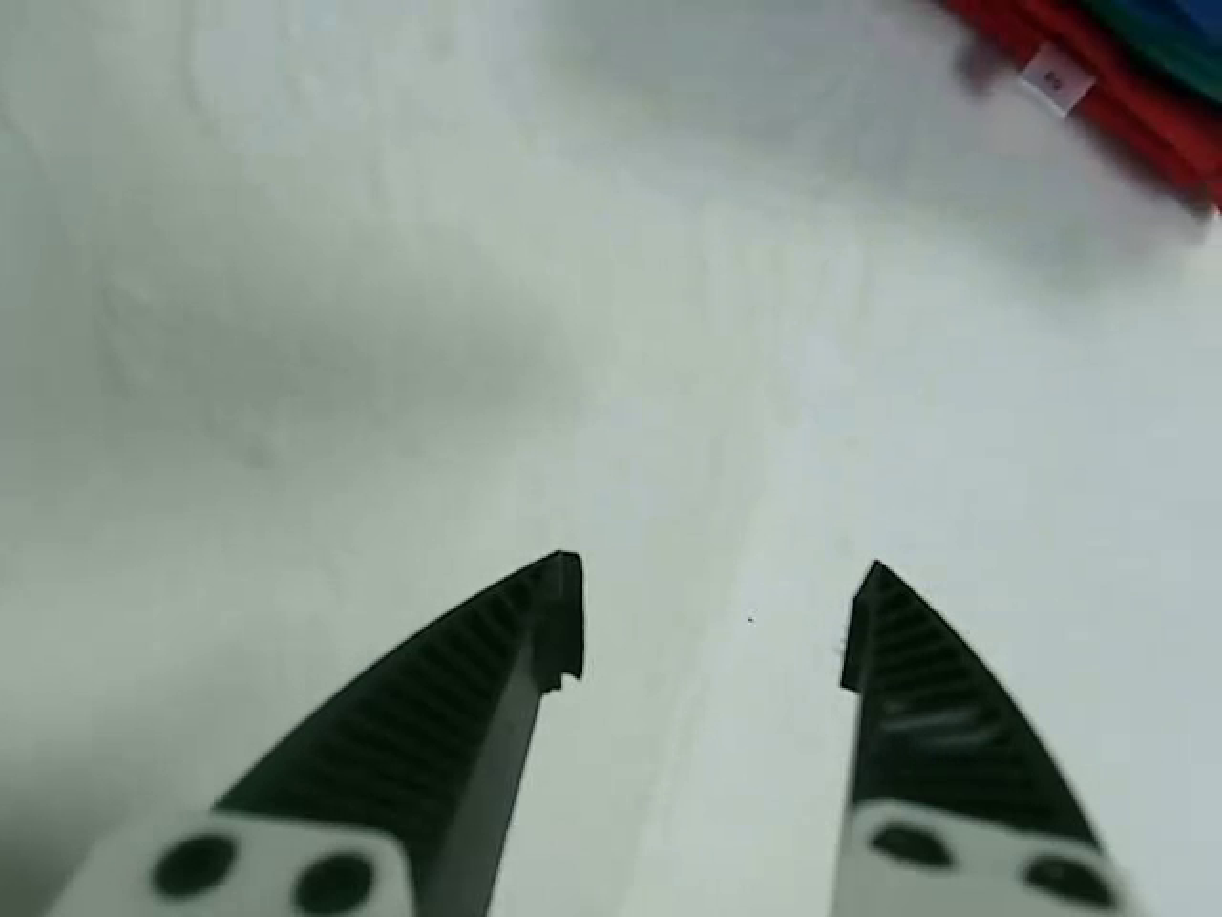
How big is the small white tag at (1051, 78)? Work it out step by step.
Physical size ≈ 1.5 cm
Opposite edges: (1029, 60), (1080, 100)
Apparent size = √((1080 − 1029)² + (100 − 60)²) = 65 px
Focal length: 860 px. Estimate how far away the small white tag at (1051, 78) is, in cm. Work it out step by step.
Depth = focal length × physical size ÷ apparent size = 860 × 1.5 ÷ 65 = 19.8 cm
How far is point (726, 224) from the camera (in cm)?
19.5
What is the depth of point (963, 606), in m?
0.211
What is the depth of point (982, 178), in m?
0.211
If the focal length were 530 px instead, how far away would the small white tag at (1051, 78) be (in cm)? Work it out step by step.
Depth = focal length × physical size ÷ apparent size = 530 × 1.5 ÷ 65 = 12.2 cm
